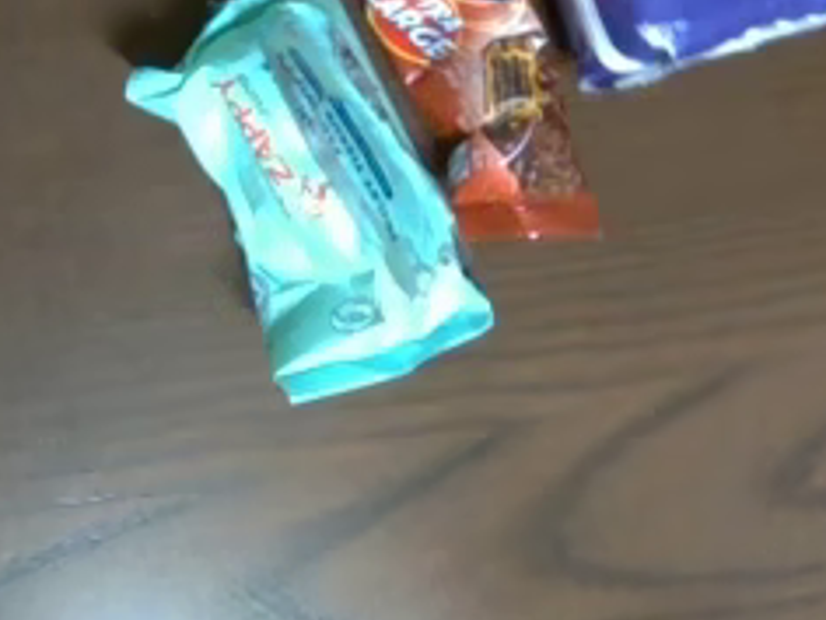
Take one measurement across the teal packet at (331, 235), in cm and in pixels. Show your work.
True span: about 11.1 cm
Endpoints: (217, 17), (404, 373)
Span in pixels = sqrt((404 - 217)^2 + (373 - 17)^2) = 402 px
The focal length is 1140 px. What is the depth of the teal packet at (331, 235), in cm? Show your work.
Distance from the camera = focal length * true span / span in pixels = 1140 * 11.1 / 402 = 31.5 cm
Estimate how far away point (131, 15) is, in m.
0.332
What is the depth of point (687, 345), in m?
0.392
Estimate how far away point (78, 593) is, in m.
0.347
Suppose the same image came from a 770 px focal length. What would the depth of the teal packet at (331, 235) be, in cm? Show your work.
Distance from the camera = focal length * true span / span in pixels = 770 * 11.1 / 402 = 21.3 cm
